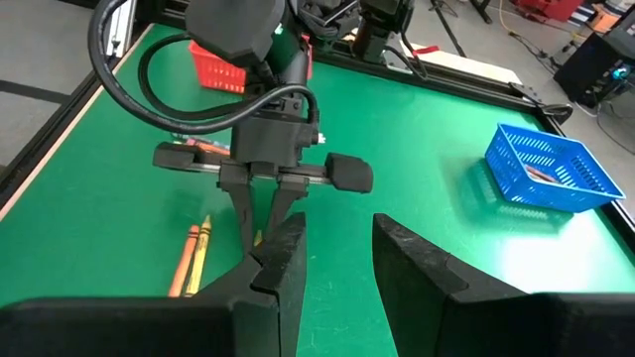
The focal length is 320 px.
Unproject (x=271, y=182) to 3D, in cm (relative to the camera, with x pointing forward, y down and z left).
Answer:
(35.9, 0.8, 4.8)

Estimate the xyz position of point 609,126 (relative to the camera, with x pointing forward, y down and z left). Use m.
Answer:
(2.773, -0.426, -2.565)

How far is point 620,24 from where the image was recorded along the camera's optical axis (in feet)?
10.076

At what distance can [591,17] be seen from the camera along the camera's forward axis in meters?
4.176

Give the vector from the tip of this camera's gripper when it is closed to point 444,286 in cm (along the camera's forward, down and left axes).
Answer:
(-4.6, 0.3, -1.5)

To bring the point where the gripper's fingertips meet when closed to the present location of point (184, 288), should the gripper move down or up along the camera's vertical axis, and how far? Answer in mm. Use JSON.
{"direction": "down", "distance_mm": 73}

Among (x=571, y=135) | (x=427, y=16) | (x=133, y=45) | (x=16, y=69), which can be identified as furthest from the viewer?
(x=427, y=16)

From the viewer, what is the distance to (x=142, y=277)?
0.259 m

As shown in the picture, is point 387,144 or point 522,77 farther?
point 522,77

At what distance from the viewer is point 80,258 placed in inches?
10.07

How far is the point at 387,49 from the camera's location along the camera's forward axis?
21.35 inches

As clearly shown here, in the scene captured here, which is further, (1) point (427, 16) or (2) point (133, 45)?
(1) point (427, 16)

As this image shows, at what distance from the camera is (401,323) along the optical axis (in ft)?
0.268

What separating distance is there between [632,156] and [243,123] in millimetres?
3396

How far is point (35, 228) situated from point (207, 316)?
317 millimetres

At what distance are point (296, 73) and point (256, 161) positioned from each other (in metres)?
0.082

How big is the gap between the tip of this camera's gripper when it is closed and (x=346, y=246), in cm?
22.7

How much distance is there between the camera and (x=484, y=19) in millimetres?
3901

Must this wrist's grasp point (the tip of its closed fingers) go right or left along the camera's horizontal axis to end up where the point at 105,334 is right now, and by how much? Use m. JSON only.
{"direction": "left", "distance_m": 0.032}

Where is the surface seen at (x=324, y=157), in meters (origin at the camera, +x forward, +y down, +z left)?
(0.406, -0.023, -0.013)

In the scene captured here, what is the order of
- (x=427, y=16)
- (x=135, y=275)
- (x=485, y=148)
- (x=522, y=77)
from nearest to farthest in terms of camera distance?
(x=135, y=275) → (x=485, y=148) → (x=522, y=77) → (x=427, y=16)

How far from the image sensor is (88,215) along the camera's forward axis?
0.919 feet

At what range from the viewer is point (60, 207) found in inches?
10.95

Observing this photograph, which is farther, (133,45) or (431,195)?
(133,45)

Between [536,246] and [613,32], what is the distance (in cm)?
376.8

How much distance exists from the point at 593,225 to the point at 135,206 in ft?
1.922

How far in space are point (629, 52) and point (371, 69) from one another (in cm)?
337.1
